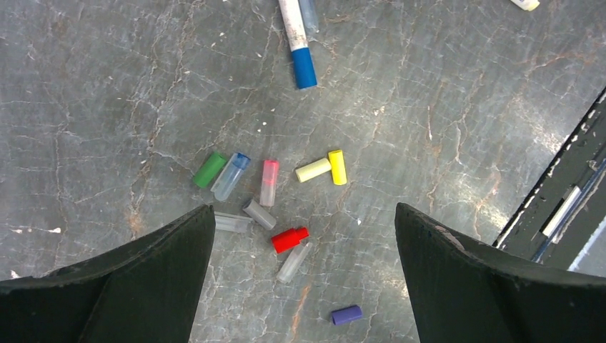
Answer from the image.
Query: Report the point-to-point distance between the point at [378, 174] and the table at [443, 129]. (Unit: centimetres) No need to be exact. Format: JSON
Result: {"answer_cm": 8}
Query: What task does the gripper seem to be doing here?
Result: picking up or sorting small items
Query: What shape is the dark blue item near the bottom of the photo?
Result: It is a short cylinder.
Query: i need the depth for the point at [118, 168]
(Unit: centimetres) No need to be exact. Format: JSON
Result: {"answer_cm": 24}
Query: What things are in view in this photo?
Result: marker, colored caps, stone-look surface, black gripper fingers
Query: What's the 3D distance the point at [156, 83] to the pen caps at [289, 239], in centimetres? No need to be exact. Format: JSON
Result: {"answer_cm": 17}
